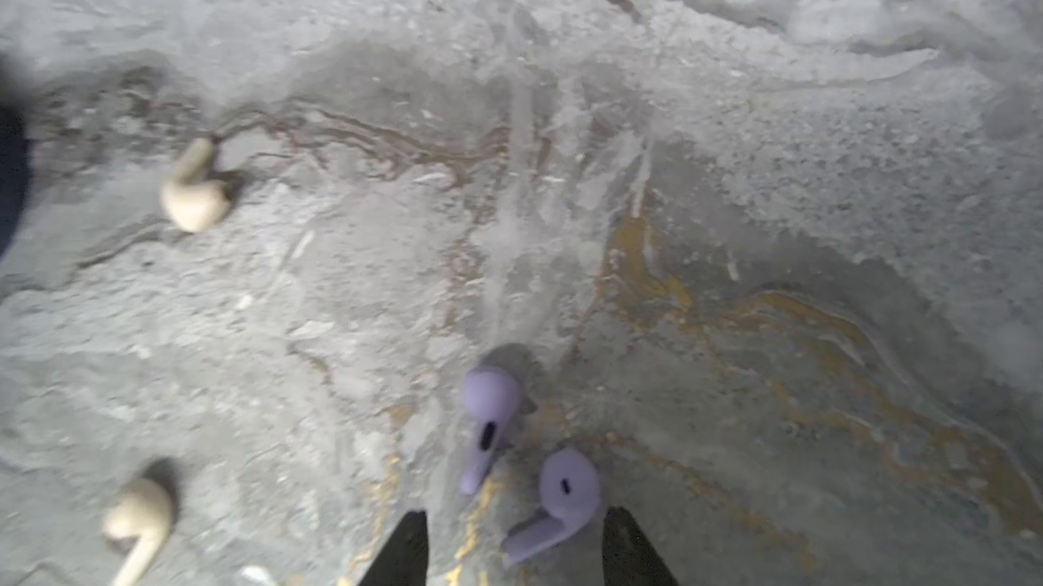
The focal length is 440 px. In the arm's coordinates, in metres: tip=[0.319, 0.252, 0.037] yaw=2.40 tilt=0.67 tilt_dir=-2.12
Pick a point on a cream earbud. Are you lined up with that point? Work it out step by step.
Cream earbud: at (139, 519)
Spot straight below the gripper: (536, 503)
Error right in the image ≈ -0.120 m
Error up in the image ≈ -0.008 m
Image right, in the arm's axes = (cos(yaw), sin(yaw)) = (cos(2.40), sin(2.40)) = (-0.737, 0.675)
Image up, in the arm's axes = (-sin(yaw), cos(yaw)) = (-0.675, -0.737)
Move = error right × image right + error up × image up = -0.120 × (-0.737, 0.675) + (-0.008) × (-0.675, -0.737) = (0.094, -0.075) m
Target = tip + move = (0.319, 0.252) + (0.094, -0.075) = (0.413, 0.177) m
Length of the move = √(0.094² + (-0.075)²) = 0.120 m
Lined up (within 0.02 m)? 0.120 ≥ 0.02, so no
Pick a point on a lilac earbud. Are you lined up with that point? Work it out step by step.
Lilac earbud: at (567, 478)
Spot straight below the gripper: (536, 503)
Error right in the image ≈ 0.009 m
Error up in the image ≈ 0.008 m
Image right, in the arm's axes = (cos(yaw), sin(yaw)) = (cos(2.40), sin(2.40)) = (-0.737, 0.675)
Image up, in the arm's axes = (-sin(yaw), cos(yaw)) = (-0.675, -0.737)
Move = error right × image right + error up × image up = 0.009 × (-0.737, 0.675) + 0.008 × (-0.675, -0.737) = (-0.012, 0.000) m
Target = tip + move = (0.319, 0.252) + (-0.012, 0.000) = (0.307, 0.252) m
Length of the move = √((-0.012)² + 0.000²) = 0.012 m
Lined up (within 0.02 m)? 0.012 < 0.02, so yes
